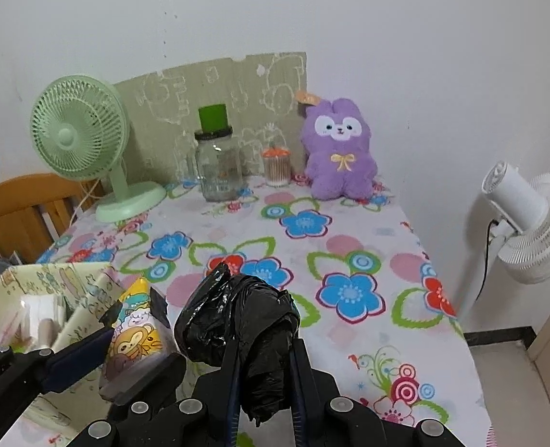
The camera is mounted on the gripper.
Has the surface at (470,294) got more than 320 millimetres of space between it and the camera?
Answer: Yes.
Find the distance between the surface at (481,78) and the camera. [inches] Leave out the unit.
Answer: 20.3
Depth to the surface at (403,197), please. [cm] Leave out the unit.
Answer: 69.3
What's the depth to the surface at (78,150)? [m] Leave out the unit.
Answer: 0.438
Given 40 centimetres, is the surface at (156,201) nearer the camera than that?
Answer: No.
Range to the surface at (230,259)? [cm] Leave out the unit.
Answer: 40.5
